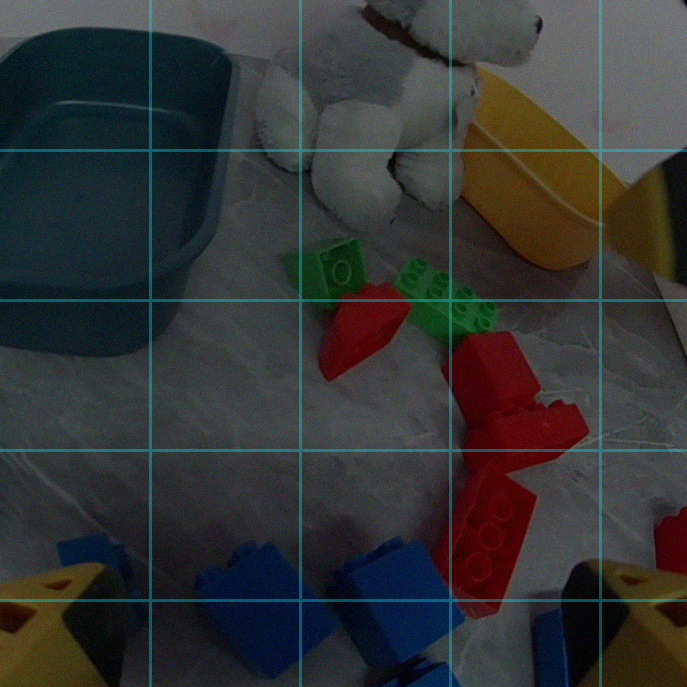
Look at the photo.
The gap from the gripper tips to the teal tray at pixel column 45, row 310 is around 15.3 cm.
